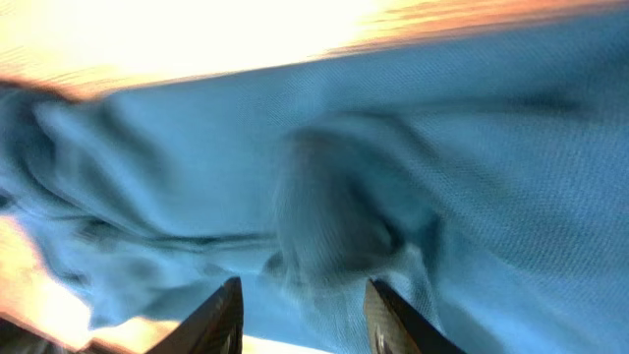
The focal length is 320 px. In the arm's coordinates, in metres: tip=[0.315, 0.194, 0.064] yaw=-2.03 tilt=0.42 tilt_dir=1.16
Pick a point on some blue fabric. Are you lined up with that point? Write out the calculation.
Blue fabric: at (335, 190)
Spot straight below the gripper: (368, 198)
Gap right in the image ≈ -0.014 m
Gap up in the image ≈ 0.003 m
Image right, in the arm's axes = (cos(yaw), sin(yaw)) = (cos(-2.03), sin(-2.03)) = (-0.443, -0.896)
Image up, in the arm's axes = (-sin(yaw), cos(yaw)) = (0.896, -0.443)
Move = gap right × image right + gap up × image up = -0.014 × (-0.443, -0.896) + 0.003 × (0.896, -0.443) = (0.009, 0.011) m
Goal = tip + move = (0.315, 0.194) + (0.009, 0.011) = (0.324, 0.205) m
Distance to move = √(0.009² + 0.011²) = 0.014 m
Lined up (within 0.02 m)? 0.014 < 0.02, so yes
